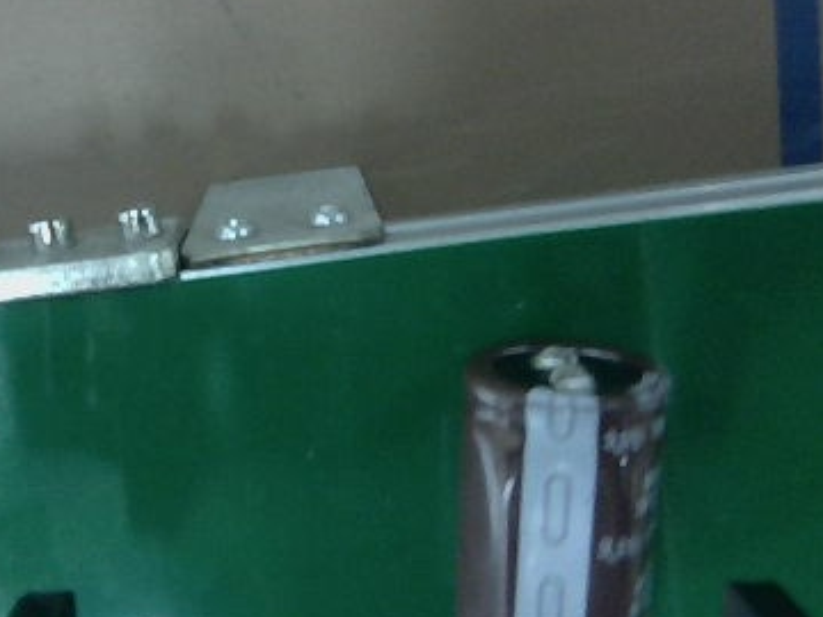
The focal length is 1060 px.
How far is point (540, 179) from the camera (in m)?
0.24
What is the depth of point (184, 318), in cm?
17.3
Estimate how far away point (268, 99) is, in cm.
23.5
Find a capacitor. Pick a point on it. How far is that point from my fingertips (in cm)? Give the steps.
Where the fingertips would meet: at (389, 611), depth ≈ 16.0 cm
Capacitor: at (563, 423), depth ≈ 15.8 cm
Forward = object depth - fingertip depth = 15.8 - 16.0 = -0.2 cm
Right of the fingertips ≈ 2.6 cm
Down from the fingertips ≈ -2.9 cm
Straight-line distance = sqrt(forward^2 + right^2 + down^2) = sqrt((-0.2)^2 + 2.6^2 + (-2.9)^2) = 3.9 cm
